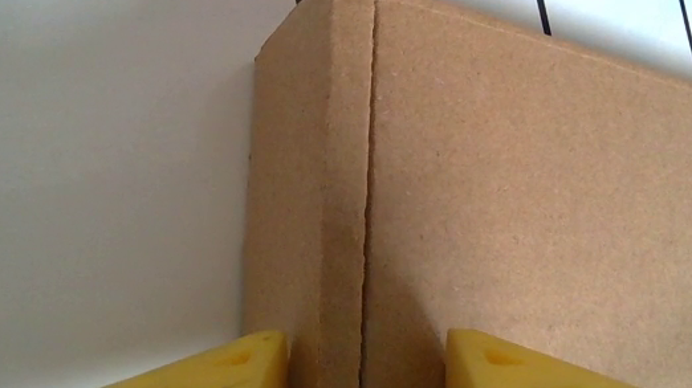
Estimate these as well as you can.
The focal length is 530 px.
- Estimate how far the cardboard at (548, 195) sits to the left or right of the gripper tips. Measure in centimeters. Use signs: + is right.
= 3.8
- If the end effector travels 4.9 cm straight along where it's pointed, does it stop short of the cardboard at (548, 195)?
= no
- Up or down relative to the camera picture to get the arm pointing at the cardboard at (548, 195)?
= up
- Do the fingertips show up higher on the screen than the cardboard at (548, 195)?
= no
